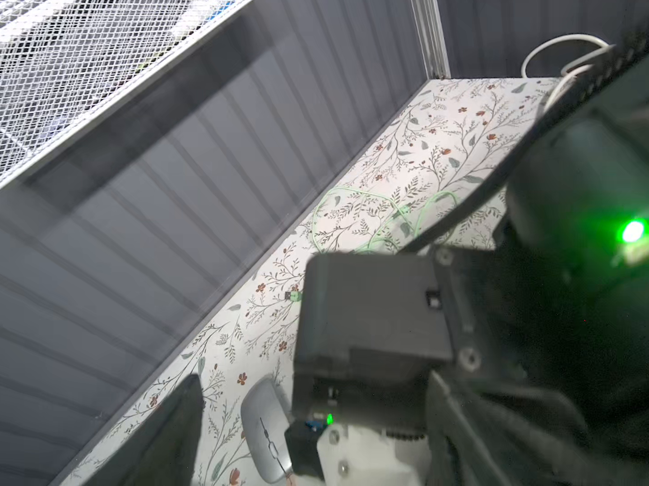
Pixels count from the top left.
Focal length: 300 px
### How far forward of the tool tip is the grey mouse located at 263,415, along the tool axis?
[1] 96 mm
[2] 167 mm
2

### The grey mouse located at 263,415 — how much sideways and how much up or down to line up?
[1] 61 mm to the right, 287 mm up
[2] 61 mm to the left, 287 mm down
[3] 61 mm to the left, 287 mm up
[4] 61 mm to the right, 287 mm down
2

